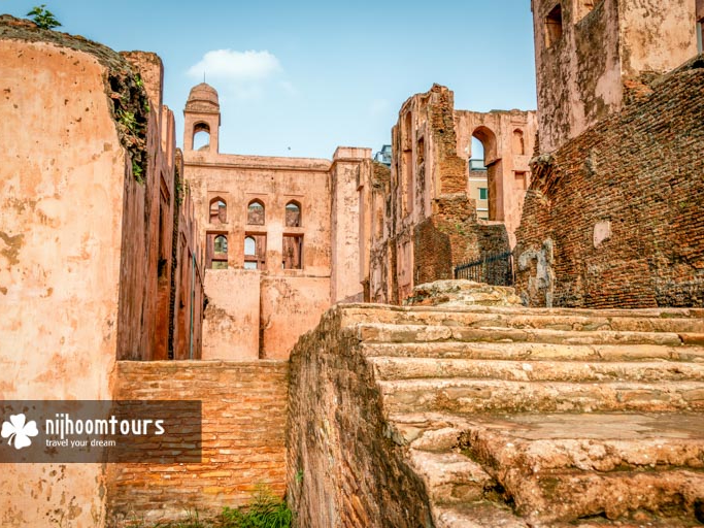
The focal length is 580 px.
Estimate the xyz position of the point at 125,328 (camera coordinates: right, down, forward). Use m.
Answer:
(-2.42, 0.69, 6.20)

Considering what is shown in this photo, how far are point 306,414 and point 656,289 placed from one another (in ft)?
13.6

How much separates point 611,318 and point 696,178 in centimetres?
236

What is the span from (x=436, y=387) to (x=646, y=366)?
1548 mm

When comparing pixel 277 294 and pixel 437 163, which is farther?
pixel 277 294

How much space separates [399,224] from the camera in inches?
714

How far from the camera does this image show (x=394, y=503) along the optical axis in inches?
108

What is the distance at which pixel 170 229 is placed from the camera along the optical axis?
1092 centimetres

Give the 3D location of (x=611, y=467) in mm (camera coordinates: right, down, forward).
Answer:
(988, 775, 2243)

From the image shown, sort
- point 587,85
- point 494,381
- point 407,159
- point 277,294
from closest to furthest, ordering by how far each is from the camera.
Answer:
point 494,381, point 587,85, point 407,159, point 277,294

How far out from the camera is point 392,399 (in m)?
2.98

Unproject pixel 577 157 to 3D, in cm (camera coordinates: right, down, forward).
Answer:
(321, -152, 839)

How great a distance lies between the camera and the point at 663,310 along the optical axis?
17.0ft

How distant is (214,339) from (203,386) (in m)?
13.3

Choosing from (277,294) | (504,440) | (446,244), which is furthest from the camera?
(277,294)

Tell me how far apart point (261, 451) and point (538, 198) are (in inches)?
227

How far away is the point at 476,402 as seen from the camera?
3081mm

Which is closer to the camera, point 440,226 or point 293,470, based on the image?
point 293,470

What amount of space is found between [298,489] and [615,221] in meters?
4.99

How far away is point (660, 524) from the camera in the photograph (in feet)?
6.53

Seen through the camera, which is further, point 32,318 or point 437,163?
point 437,163

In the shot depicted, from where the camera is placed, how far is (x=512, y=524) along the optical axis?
6.59ft

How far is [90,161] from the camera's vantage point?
6.01 m
